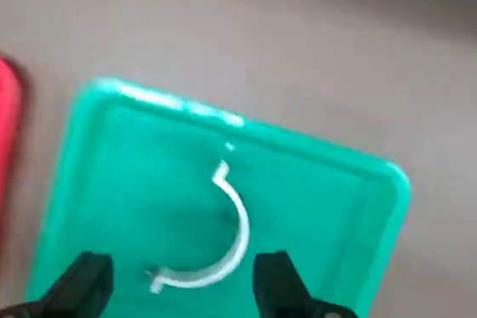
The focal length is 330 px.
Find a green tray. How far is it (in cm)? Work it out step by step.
Location: (340, 187)
Opposite edges: (53, 192), (377, 290)
Apparent size = sqrt((377 - 53)^2 + (290 - 192)^2) = 338 px
Physical size ≈ 32.9 cm
Depth = focal length * physical size / apparent size = 330 * 32.9 / 338 = 32.1 cm
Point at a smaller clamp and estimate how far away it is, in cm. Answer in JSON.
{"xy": [243, 229], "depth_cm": 32.9}
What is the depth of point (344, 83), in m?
0.33
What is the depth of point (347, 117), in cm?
33.1
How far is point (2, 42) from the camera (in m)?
0.31
